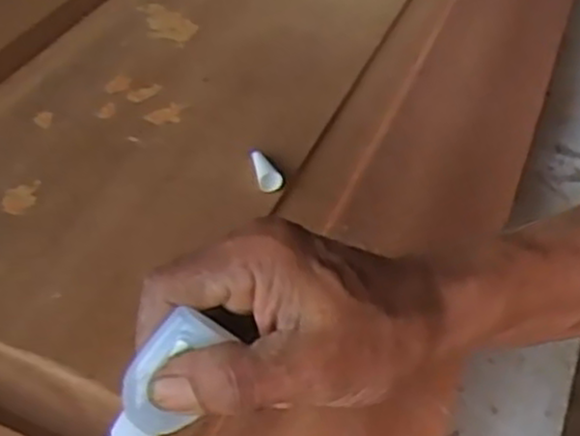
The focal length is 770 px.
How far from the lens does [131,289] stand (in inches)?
16.43

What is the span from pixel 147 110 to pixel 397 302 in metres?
0.29

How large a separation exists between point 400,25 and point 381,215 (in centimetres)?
25.0

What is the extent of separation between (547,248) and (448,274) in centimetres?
5.0

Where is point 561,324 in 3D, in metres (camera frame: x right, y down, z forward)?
(0.123, 0.048, 0.351)

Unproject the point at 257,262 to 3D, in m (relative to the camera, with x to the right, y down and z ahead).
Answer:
(-0.013, 0.017, 0.295)

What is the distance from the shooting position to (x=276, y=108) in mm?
554

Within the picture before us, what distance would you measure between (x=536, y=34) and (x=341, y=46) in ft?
0.60

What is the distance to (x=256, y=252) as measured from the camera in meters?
0.30

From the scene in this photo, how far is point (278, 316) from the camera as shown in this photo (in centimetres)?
30.1

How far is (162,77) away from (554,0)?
391 mm

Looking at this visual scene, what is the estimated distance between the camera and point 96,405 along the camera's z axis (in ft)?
1.21

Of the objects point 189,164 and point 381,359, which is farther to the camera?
point 189,164

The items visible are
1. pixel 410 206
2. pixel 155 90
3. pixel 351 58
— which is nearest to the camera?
pixel 410 206

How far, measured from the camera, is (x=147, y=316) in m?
0.30

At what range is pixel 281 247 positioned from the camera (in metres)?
0.30

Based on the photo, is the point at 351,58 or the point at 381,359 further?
the point at 351,58

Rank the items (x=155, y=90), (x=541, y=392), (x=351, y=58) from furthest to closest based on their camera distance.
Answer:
(x=351, y=58) → (x=155, y=90) → (x=541, y=392)

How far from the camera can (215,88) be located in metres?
0.56

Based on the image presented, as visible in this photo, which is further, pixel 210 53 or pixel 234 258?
pixel 210 53

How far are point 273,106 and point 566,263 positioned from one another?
27.4 centimetres

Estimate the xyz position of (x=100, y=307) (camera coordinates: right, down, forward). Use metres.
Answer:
(-0.101, 0.047, 0.405)

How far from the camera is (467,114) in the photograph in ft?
1.87
